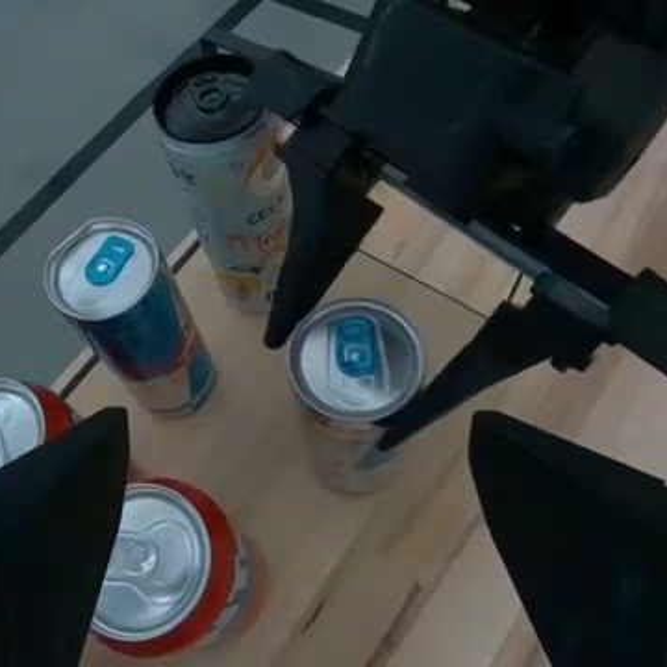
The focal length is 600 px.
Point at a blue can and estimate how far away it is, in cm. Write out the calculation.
Location: (113, 289)
Edges: (97, 353), (176, 286)
Apparent span = √((176 - 97)² + (353 - 286)²) = 104 px
Actual span ≈ 4.8 cm
Distance = focal length × actual span / apparent span = 600 × 4.8 / 104 = 27.7 cm
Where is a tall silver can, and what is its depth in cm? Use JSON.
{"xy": [221, 130], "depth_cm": 26.2}
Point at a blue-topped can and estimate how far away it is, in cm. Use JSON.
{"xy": [356, 352], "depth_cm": 22.6}
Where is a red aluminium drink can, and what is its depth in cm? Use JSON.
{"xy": [184, 591], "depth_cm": 20.6}
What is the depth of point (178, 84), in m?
0.28
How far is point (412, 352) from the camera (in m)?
0.23
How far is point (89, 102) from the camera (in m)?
1.84
